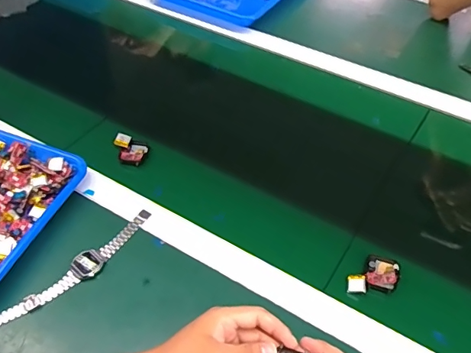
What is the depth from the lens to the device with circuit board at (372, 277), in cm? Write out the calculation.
Edges: (347, 276), (400, 276)
Real span across the view ≈ 6.1 cm
Span in the image = 400 - 347 = 53 px
Focal length ≈ 450 px
Depth = focal length * real span / span in the image = 450 * 6.1 / 53 = 51.8 cm
